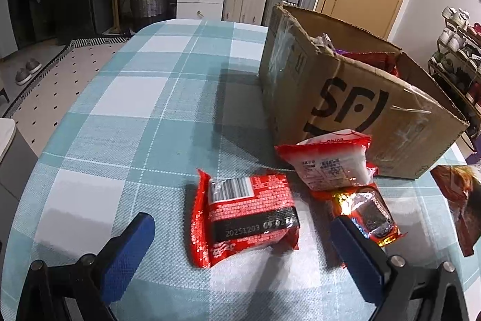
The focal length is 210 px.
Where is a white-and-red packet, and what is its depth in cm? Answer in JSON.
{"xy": [328, 161], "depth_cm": 12.7}
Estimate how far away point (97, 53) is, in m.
1.12
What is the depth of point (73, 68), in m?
1.00
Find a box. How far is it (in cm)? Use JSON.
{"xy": [345, 99], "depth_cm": 12.2}
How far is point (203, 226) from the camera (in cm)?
12.7
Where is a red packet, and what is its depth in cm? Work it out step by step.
Position in the image: (245, 217)
Endpoints: (191, 218), (299, 223)
Size in pixels = sqrt((299 - 191)^2 + (223 - 218)^2) = 108 px
Actual size ≈ 6.8 cm
Depth = focal length * actual size / size in pixels = 210 * 6.8 / 108 = 13.2 cm
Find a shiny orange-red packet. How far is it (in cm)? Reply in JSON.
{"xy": [369, 213], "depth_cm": 13.5}
